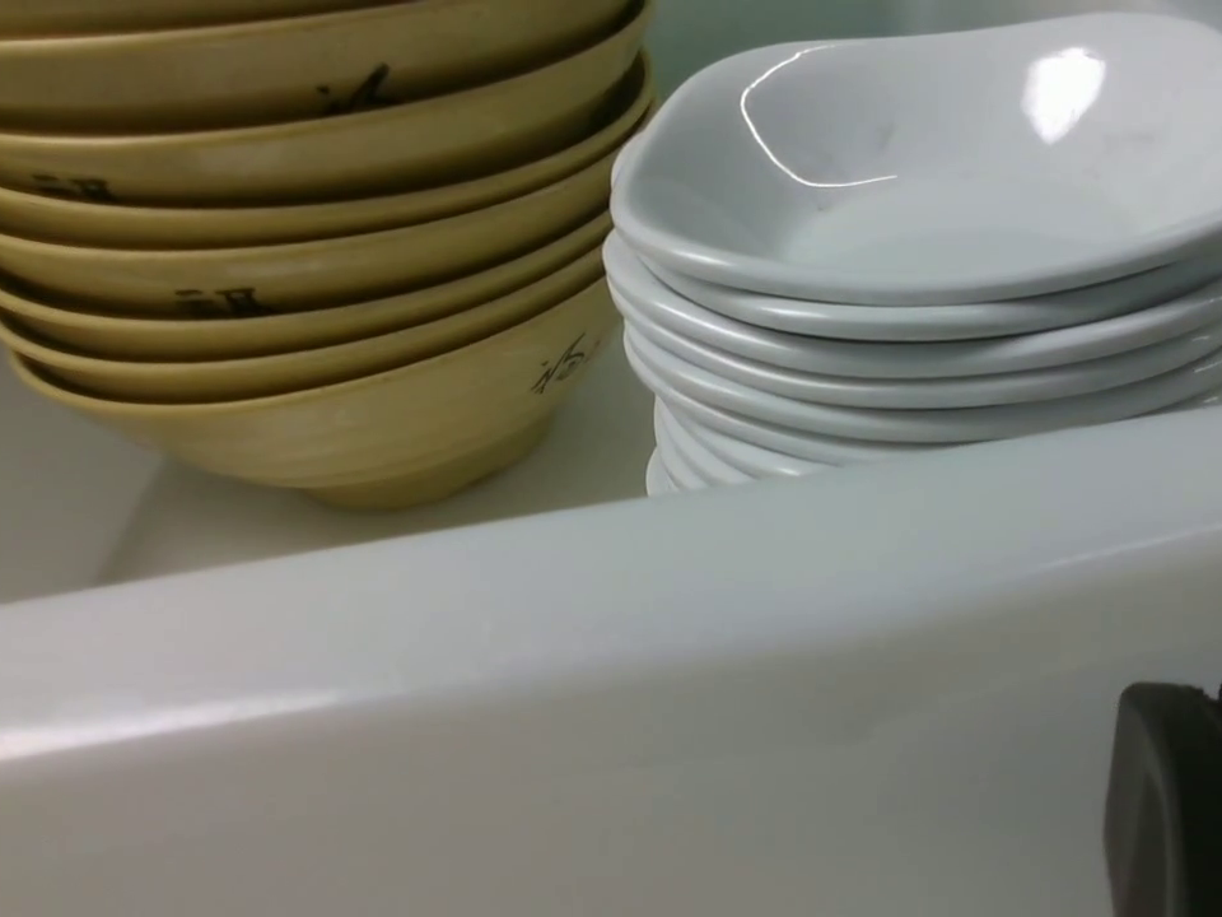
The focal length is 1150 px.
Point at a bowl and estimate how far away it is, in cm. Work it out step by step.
Position in the image: (404, 148)
Endpoints: (24, 189), (620, 77)
Size in pixels = √((620 − 24)² + (189 − 77)²) = 606 px
True size ≈ 15.0 cm
Depth = focal length × true size ÷ size in pixels = 1150 × 15.0 ÷ 606 = 28.5 cm
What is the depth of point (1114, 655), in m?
0.145
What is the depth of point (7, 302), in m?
0.294
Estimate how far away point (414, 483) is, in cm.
36.2
